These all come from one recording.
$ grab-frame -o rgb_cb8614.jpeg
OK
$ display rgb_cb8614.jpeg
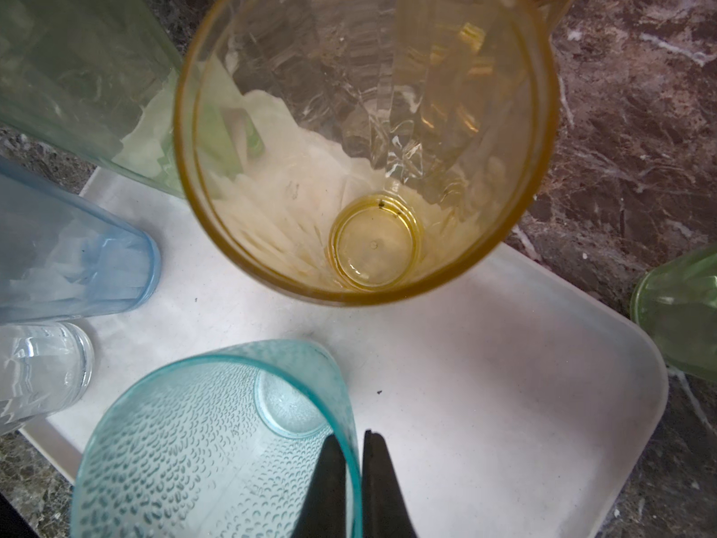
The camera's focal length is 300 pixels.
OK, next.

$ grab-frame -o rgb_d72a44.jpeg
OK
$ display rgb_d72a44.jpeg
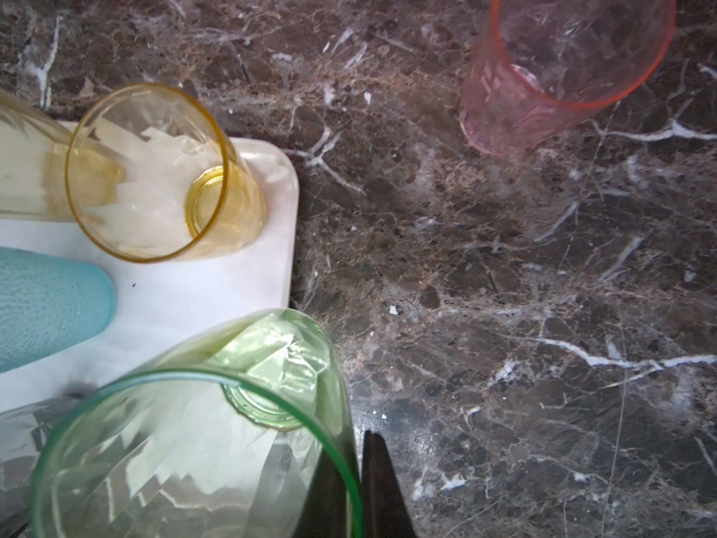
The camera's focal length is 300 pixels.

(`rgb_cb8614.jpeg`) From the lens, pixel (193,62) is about 7.0cm away.
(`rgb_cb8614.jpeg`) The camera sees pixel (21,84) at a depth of 9.8cm.
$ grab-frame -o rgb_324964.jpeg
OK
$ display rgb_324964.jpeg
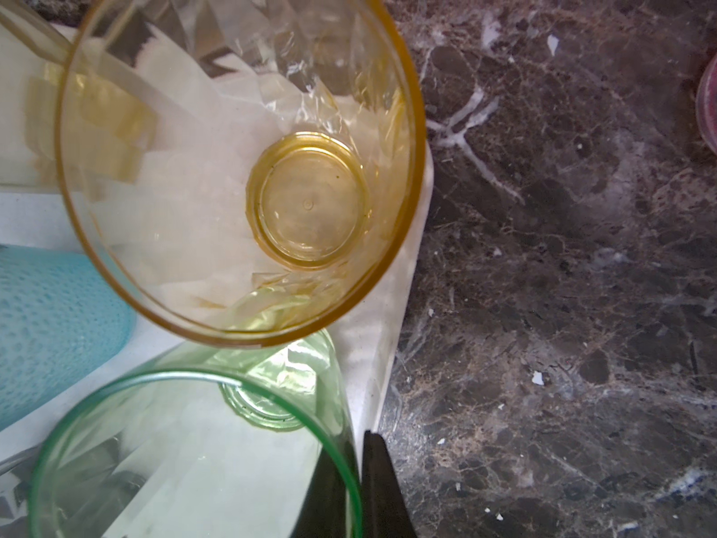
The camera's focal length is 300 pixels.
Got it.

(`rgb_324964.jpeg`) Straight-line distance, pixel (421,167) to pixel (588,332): 15.3cm.
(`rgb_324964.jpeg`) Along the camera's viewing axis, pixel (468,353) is 16.5cm out.
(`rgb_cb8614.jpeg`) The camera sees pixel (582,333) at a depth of 18.5cm.
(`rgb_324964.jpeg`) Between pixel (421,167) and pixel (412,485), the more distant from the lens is pixel (412,485).
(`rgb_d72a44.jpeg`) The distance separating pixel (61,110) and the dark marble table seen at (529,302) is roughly 40.4cm.
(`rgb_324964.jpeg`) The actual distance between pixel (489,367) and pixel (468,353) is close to 1.3cm.
